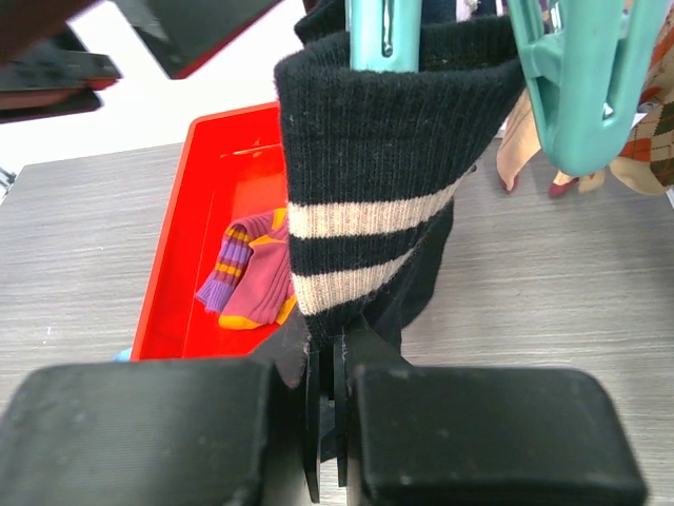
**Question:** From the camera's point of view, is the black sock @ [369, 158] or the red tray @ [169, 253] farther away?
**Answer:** The red tray

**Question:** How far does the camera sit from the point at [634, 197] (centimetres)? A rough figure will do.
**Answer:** 52 cm

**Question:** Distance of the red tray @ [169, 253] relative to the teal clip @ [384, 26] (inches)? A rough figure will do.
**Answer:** 20 in

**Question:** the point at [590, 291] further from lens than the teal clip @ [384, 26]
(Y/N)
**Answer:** Y

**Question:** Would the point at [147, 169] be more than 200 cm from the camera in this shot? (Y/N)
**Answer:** N

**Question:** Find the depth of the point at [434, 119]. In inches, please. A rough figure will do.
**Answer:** 3 in

